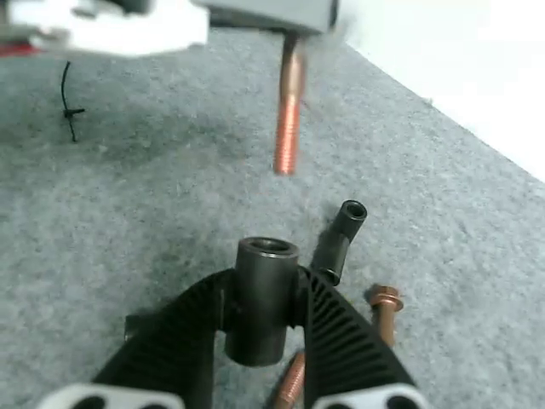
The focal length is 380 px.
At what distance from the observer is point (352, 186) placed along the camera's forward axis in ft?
1.027

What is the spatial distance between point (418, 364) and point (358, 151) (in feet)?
0.630

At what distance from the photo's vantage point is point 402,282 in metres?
0.258

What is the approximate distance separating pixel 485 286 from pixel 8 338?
0.950ft

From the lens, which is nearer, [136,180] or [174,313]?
[174,313]

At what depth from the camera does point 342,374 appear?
8.2 cm

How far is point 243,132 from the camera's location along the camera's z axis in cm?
32.1

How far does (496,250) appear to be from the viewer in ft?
1.016

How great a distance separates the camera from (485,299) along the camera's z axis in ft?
0.882

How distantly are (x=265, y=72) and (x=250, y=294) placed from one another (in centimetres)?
33.8

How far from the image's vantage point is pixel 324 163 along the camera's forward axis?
32.4 cm

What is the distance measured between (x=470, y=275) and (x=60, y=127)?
30.9 cm

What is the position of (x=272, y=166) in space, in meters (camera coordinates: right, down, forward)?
(-0.008, -0.030, 0.302)

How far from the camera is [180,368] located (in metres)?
0.081

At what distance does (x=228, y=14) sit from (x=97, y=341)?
15.5cm

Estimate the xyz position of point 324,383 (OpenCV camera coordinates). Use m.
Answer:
(0.009, 0.037, 0.080)

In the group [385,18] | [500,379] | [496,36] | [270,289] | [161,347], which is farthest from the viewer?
[385,18]

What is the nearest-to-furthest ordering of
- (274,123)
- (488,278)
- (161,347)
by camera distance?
(161,347)
(488,278)
(274,123)

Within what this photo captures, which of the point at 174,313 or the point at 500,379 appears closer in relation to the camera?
the point at 174,313

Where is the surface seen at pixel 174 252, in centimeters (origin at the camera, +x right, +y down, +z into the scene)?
(-6.3, 2.8, 22.4)

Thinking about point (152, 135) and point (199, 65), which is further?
point (199, 65)

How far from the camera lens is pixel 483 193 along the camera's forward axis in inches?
14.19

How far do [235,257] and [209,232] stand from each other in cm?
2.4
